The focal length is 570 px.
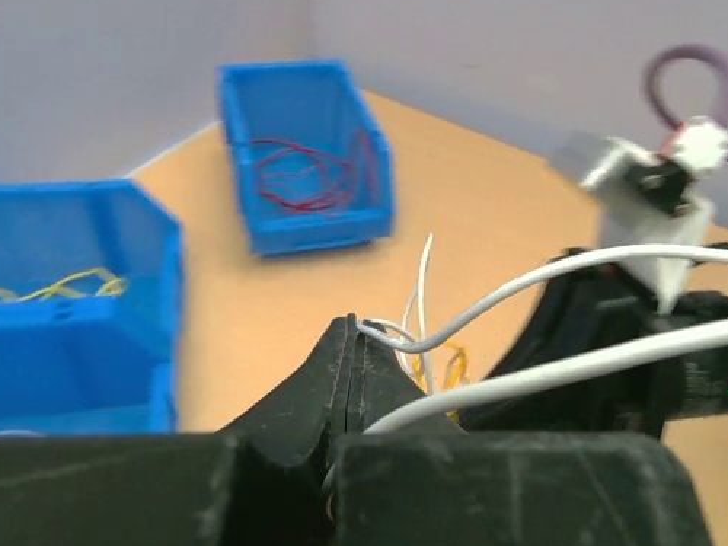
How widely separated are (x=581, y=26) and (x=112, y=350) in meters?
0.639

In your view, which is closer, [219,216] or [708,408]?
[708,408]

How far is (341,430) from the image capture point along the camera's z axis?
0.264 feet

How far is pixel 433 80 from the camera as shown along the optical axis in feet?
2.765

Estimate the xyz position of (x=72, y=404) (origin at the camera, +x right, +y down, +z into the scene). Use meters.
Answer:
(-0.231, 0.104, 0.456)

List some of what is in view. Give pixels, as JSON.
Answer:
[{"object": "white cable", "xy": [517, 284]}]

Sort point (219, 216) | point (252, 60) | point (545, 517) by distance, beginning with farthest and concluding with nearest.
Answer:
point (252, 60), point (219, 216), point (545, 517)

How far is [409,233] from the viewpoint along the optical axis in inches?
25.79

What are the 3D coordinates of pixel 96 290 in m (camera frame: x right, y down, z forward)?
(-0.257, 0.017, 0.553)

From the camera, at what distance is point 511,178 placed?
75.1cm

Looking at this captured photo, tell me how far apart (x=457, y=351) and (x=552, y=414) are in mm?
276

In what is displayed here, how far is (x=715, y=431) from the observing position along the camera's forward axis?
49.9cm

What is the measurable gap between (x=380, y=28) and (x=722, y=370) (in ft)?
2.405

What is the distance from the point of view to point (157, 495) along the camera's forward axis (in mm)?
33

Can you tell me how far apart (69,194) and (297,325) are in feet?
0.757

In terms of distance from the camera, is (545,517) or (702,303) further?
(702,303)

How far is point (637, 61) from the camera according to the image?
2.231 feet

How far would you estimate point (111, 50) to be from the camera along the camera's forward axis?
60.4 cm
